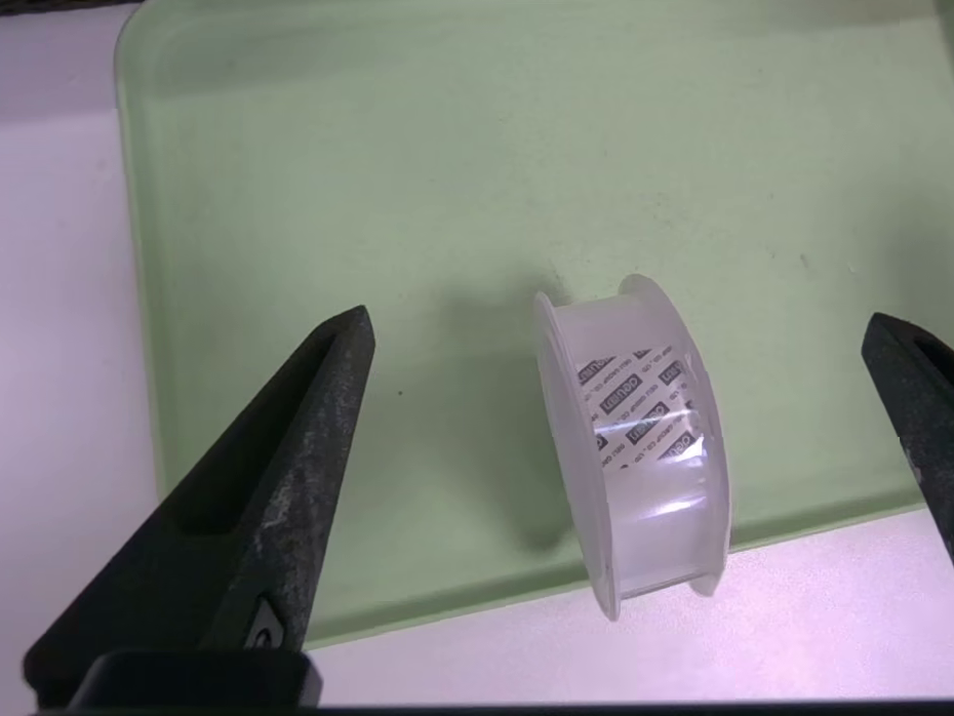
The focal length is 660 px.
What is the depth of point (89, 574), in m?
0.24
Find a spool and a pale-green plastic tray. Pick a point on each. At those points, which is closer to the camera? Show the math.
Spool: at (624, 375), depth ≈ 17.8 cm
Pale-green plastic tray: at (428, 148), depth ≈ 28.5 cm
Depths: 17.8 < 28.5
Answer: spool
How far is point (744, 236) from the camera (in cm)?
29.7
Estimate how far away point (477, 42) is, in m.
0.30
